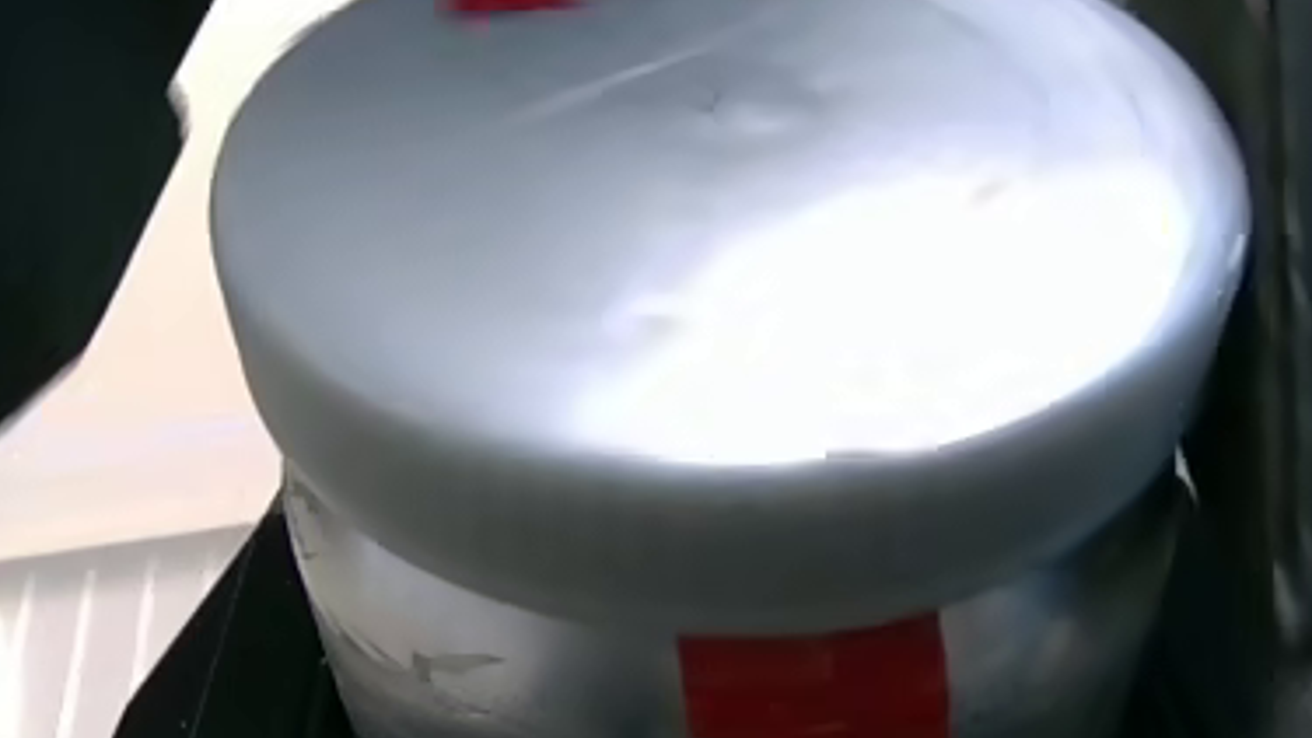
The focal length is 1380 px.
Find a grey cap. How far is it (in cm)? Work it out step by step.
Position in the image: (785, 288)
Opposite edges: (222, 271), (1236, 271)
Apparent size = 1236 - 222 = 1014 px
Real size: about 5.7 cm
Depth = focal length * real size / apparent size = 1380 * 5.7 / 1014 = 7.8 cm
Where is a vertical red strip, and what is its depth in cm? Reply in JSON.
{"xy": [830, 725], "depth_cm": 7.8}
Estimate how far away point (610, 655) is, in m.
0.08
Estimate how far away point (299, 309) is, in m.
0.08
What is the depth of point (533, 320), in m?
0.07
